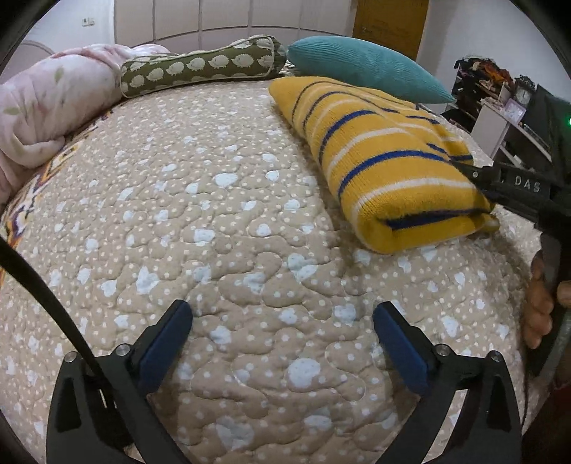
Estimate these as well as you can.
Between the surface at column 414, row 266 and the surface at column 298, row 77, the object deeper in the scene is the surface at column 298, row 77.
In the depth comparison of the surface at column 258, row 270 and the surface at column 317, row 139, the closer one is the surface at column 258, row 270.
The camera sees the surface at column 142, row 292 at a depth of 11 centimetres.
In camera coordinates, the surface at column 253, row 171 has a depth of 18 centimetres.
